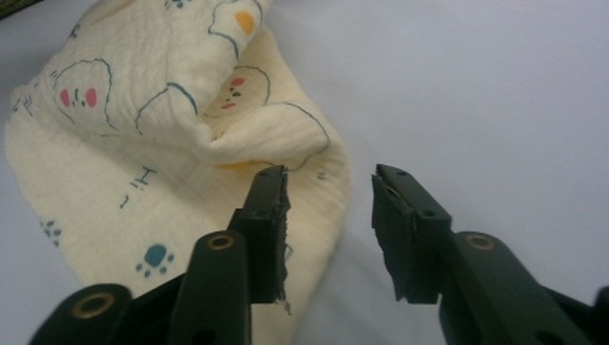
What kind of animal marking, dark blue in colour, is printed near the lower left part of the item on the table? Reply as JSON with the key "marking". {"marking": "paw print"}
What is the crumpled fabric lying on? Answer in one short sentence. The fabric is lying on a plain, pale surface.
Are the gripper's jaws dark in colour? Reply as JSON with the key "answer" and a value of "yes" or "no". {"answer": "yes"}
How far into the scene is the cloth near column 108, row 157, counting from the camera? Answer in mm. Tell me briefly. The depth is 178 mm.
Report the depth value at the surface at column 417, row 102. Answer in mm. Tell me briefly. Estimated at 171 mm.
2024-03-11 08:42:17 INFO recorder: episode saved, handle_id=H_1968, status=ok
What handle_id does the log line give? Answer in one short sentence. The handle_id is H_1968.
